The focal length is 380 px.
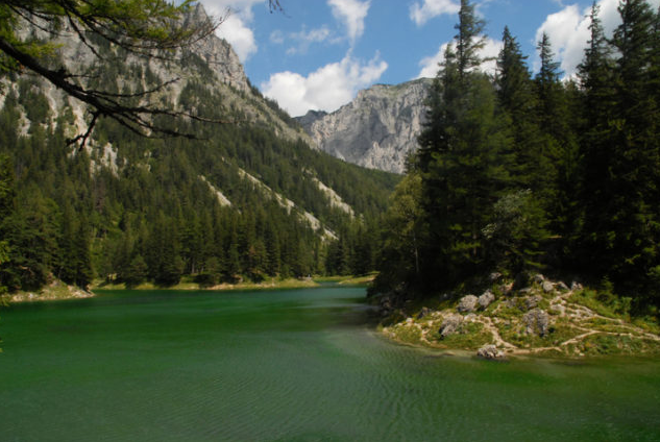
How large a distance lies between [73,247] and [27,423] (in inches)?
2897

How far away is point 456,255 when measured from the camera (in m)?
27.9

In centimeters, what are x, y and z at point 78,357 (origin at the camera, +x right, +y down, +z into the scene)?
(-1530, 829, 2348)

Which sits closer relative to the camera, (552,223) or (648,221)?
(648,221)

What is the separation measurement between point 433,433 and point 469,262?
18.7 meters

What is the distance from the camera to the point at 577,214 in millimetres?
25470

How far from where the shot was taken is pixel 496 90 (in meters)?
46.1

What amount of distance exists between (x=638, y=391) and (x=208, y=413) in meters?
16.3

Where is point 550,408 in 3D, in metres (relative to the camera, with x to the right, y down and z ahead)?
(7.83, 6.66, 13.67)

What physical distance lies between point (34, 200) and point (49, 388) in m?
76.5

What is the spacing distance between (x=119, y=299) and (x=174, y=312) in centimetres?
2536

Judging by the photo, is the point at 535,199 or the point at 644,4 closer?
the point at 535,199

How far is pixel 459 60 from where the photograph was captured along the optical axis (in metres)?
34.2

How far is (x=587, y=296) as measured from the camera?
22.7 metres

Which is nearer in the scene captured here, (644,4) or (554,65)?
(644,4)

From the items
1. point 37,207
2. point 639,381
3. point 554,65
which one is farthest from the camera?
point 37,207

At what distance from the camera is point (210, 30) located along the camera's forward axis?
5.25 meters

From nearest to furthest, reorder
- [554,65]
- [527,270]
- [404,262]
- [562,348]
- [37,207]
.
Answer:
[562,348]
[527,270]
[404,262]
[554,65]
[37,207]

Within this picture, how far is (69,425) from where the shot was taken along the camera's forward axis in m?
13.2

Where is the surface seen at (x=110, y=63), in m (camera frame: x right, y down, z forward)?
(-3.27, -2.35, 5.74)

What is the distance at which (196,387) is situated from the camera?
17.3m

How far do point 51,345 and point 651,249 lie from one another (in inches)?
1498

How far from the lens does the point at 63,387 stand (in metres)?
17.4
